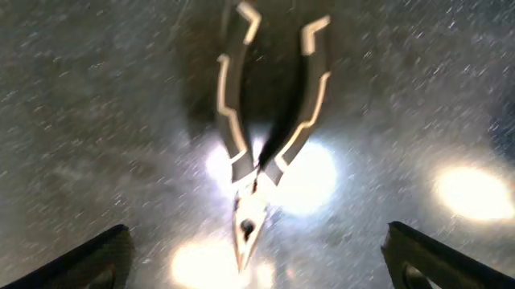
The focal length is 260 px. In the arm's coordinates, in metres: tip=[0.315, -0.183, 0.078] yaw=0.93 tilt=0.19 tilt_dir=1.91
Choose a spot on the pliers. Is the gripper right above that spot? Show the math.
Pliers: pixel (256, 177)
Where the gripper would land: (248, 179)
Error right in the picture ≈ 0.006 m
Error up in the picture ≈ -0.001 m
Picture right, in the arm's axes = (cos(yaw), sin(yaw)) = (cos(0.93), sin(0.93)) = (0.598, 0.802)
Picture up, in the arm's axes = (-sin(yaw), cos(yaw)) = (-0.802, 0.598)
Move = error right × picture right + error up × picture up = 0.006 × (0.598, 0.802) + (-0.001) × (-0.802, 0.598) = (0.004, 0.004) m
Target = tip + move = (0.315, -0.183) + (0.004, 0.004) = (0.319, -0.179) m
Distance to move = √(0.004² + 0.004²) = 0.006 m
Lined up (within 0.02 m)? 0.006 < 0.02, so yes
